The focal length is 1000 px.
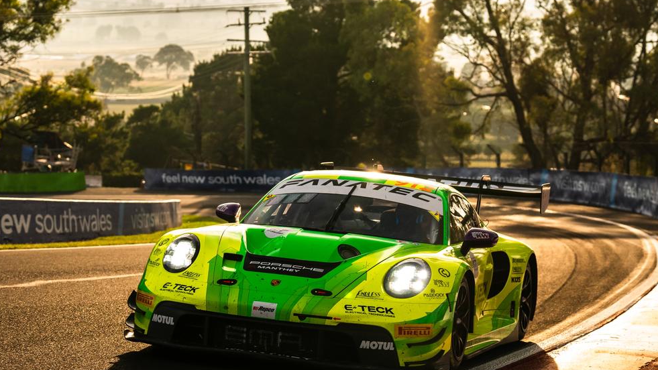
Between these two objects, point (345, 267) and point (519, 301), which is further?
point (519, 301)

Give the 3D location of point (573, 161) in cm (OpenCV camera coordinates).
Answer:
(1448, -141, 5903)

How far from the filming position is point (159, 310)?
6.68 metres

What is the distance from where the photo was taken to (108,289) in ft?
34.5

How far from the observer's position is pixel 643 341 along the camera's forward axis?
337 inches

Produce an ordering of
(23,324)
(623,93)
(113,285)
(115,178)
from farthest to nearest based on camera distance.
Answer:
(115,178)
(623,93)
(113,285)
(23,324)

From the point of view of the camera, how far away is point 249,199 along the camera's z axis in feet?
150

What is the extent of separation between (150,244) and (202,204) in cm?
2507

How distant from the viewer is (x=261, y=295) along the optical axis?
6428 millimetres

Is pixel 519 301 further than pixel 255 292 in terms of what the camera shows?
Yes

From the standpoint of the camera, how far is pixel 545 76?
62.0 metres

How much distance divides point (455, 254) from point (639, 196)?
28.7 m

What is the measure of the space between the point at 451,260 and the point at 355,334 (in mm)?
1078

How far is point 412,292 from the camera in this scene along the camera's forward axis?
654 centimetres

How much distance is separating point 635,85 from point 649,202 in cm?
2849

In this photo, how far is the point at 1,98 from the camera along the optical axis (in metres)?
48.9

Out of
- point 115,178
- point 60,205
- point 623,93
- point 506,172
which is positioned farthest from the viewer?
point 115,178

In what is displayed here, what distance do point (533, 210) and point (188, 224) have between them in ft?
40.9

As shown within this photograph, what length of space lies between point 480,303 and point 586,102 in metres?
55.2

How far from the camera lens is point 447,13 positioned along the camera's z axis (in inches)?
2401

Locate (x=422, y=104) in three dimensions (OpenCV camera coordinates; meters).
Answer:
(7.04, -6.01, 74.95)

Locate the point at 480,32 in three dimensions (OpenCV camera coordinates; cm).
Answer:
(923, -929, 6085)

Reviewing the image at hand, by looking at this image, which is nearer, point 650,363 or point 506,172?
point 650,363
